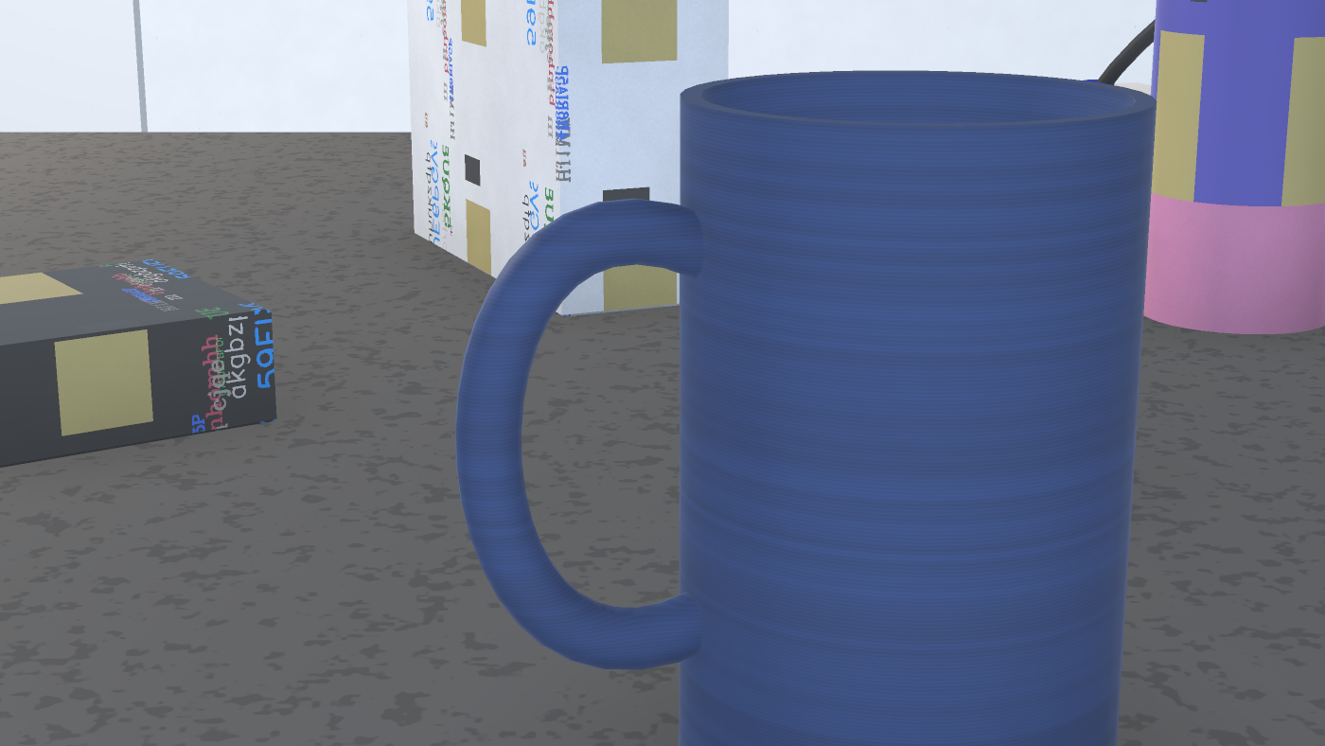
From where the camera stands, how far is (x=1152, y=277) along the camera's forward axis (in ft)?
2.092

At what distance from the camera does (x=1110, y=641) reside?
1.009 ft

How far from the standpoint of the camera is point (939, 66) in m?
3.722

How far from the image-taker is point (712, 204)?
0.293m

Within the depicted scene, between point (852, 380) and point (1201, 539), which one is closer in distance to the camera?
point (852, 380)

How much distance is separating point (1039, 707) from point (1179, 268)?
0.354 m

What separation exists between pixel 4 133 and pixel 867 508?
0.875m

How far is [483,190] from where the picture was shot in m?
0.701

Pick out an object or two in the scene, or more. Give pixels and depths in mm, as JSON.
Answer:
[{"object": "mug", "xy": [864, 409], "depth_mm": 283}]

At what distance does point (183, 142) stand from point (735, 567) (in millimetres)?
787

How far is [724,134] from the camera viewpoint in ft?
0.943

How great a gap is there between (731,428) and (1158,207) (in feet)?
1.213

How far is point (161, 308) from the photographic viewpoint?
0.519 meters

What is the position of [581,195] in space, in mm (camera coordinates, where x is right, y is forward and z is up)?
(-26, 636, 56)

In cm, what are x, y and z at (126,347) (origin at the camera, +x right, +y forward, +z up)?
(-13.3, 49.7, 0.6)

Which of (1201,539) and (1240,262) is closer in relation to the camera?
(1201,539)

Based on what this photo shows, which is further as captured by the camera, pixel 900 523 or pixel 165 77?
pixel 165 77

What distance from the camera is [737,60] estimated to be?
12.049 feet
